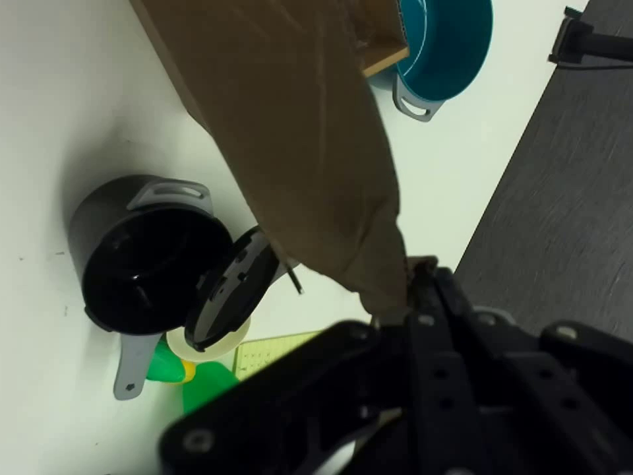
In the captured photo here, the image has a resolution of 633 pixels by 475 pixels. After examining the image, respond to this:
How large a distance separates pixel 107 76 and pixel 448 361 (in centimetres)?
36.8

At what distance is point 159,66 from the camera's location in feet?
1.287

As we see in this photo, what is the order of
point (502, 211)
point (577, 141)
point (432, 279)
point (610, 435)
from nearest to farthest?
point (610, 435)
point (432, 279)
point (577, 141)
point (502, 211)

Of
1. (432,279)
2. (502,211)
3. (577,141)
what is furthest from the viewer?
(502,211)

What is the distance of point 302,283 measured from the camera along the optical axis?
21.96 inches

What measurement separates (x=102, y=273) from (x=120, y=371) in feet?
0.274

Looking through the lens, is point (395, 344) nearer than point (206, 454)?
No

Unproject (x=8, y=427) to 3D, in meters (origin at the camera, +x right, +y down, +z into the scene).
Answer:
(-0.290, 0.180, 0.468)

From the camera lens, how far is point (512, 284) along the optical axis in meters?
0.861

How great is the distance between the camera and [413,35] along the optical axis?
47.8 centimetres

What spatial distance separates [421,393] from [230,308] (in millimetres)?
327

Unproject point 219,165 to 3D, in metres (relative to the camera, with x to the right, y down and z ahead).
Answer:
(-0.089, -0.066, 0.450)

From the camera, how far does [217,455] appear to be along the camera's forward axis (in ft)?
0.274

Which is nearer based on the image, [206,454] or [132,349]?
[206,454]

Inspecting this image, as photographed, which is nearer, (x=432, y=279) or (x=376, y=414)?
(x=376, y=414)

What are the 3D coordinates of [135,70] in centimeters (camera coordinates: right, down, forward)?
(-14.2, -13.1, 38.6)

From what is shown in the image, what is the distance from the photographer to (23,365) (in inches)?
17.66

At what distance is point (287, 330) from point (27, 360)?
0.261m

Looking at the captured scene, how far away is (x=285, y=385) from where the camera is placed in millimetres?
101

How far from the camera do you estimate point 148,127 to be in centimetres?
40.8

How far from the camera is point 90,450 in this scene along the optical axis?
52.2cm

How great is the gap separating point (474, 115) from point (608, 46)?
0.186m

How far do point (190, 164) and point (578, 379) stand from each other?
1.254 ft
